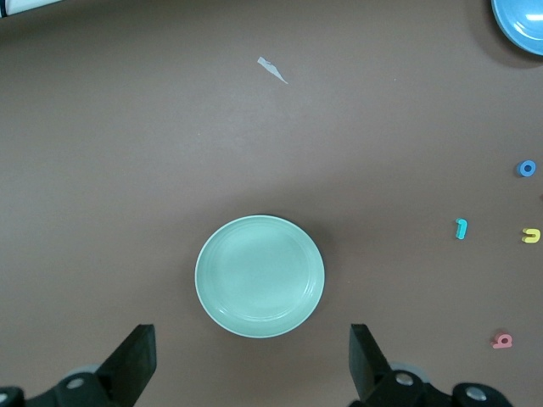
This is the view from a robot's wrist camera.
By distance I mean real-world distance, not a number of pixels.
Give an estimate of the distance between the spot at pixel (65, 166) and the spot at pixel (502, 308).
~74.1 cm.
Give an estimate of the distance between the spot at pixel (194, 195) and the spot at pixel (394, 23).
~38.6 cm.
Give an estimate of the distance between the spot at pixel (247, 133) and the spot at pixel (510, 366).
~60.7 cm.
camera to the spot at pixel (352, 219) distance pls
~51.8 cm.
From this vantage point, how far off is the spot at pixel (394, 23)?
~46.9 cm.
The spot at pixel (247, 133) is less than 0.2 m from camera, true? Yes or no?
No.
